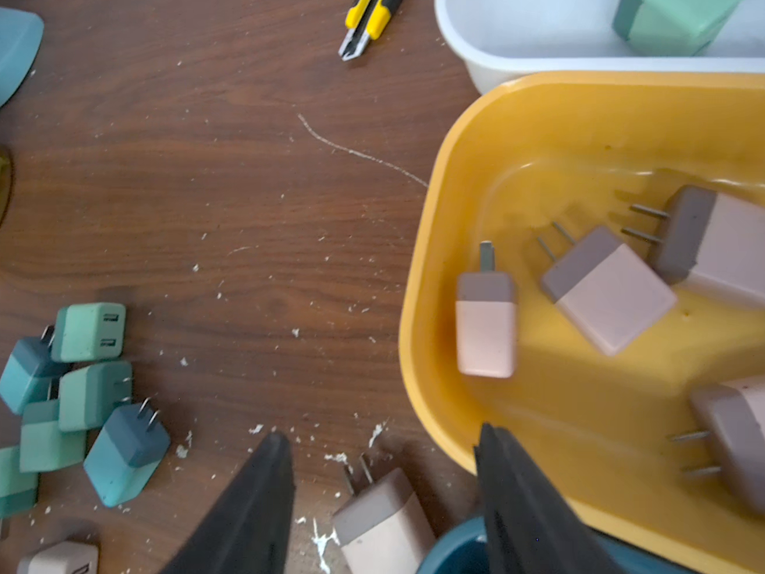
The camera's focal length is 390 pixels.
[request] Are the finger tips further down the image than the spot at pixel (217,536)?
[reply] no
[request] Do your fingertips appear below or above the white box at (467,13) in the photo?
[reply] below
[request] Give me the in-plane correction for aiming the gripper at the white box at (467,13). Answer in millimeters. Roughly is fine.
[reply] right by 56, then up by 92
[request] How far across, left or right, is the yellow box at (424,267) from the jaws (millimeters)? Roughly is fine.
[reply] right by 24
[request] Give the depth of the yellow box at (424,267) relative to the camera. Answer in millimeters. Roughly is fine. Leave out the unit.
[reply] 188
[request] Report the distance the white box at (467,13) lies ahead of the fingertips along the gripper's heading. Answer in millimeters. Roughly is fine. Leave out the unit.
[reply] 206
